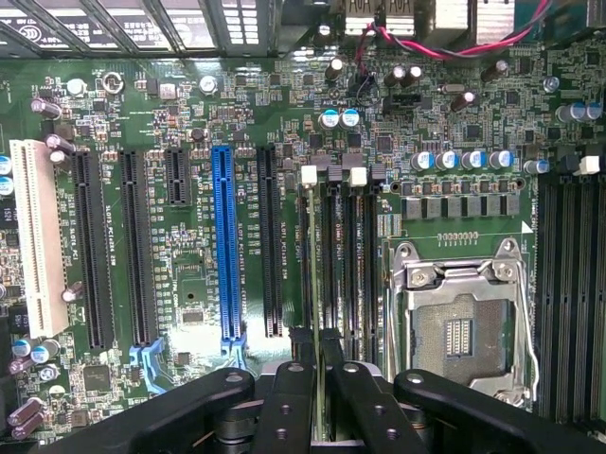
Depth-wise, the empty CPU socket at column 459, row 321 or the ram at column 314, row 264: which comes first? The ram
